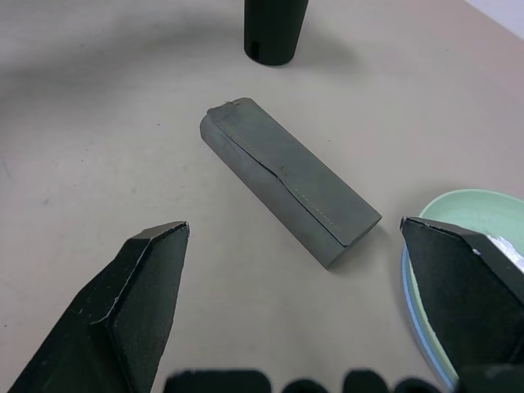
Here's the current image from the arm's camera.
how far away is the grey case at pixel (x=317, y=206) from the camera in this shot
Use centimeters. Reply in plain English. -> Along the camera's viewing axis, the grey case at pixel (x=317, y=206) is 21.7cm out.
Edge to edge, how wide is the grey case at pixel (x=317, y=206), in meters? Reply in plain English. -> The breadth of the grey case at pixel (x=317, y=206) is about 0.052m.
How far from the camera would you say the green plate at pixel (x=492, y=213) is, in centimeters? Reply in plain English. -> The green plate at pixel (x=492, y=213) has a depth from the camera of 26.5cm.
